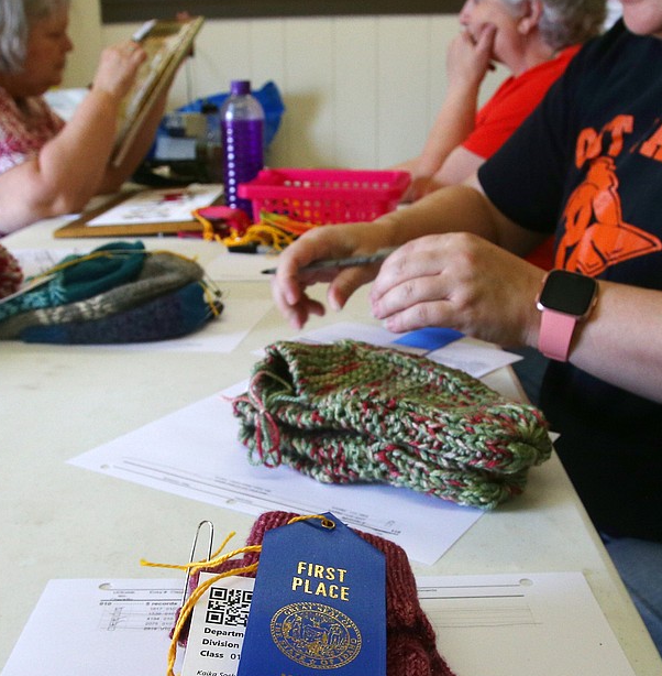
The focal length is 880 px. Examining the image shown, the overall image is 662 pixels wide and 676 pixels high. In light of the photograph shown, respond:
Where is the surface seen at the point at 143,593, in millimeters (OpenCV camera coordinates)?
(-122, 168, 585)

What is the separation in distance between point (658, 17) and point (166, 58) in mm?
1419

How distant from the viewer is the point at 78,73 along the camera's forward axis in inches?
124

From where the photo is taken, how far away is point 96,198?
2.25 meters

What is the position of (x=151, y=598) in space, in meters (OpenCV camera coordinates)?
(-0.12, 0.17, 0.58)

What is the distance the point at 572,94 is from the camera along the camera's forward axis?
3.89ft

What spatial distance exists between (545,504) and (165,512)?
0.30 meters

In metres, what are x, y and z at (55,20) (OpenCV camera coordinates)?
(-0.65, -0.75, 2.20)

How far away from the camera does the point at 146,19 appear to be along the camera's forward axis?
3.03 meters

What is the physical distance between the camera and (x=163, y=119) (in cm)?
257

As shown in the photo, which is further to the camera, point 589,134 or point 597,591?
point 589,134

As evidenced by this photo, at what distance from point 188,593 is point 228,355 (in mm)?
613

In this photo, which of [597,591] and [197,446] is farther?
[197,446]

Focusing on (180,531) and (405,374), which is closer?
(180,531)

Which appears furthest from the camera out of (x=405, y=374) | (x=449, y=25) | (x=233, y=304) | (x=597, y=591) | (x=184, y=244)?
(x=449, y=25)

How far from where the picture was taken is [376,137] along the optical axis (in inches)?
122

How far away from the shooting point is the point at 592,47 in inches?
46.3

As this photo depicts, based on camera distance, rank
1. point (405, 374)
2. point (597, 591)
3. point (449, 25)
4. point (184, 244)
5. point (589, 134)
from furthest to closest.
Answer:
1. point (449, 25)
2. point (184, 244)
3. point (589, 134)
4. point (405, 374)
5. point (597, 591)

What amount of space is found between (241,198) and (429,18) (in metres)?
1.34

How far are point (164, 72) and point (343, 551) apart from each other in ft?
5.93

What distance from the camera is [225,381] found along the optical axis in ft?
3.27

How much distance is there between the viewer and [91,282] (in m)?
1.18

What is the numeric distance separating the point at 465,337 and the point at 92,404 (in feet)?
1.53
